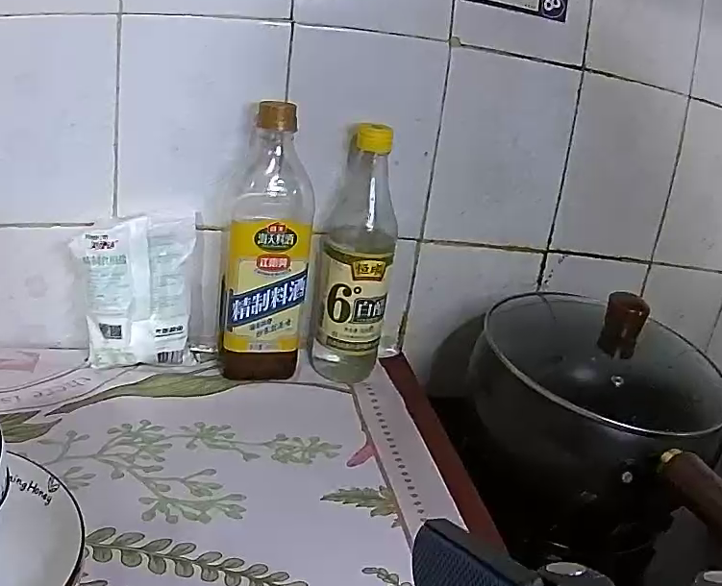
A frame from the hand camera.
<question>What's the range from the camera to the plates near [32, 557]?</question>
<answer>0.39 m.</answer>
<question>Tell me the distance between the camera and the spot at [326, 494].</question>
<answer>0.55 m.</answer>
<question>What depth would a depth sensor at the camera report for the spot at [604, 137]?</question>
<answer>0.74 m.</answer>
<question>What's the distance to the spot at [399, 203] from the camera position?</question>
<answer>0.71 m.</answer>
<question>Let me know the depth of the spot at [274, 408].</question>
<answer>0.65 m.</answer>
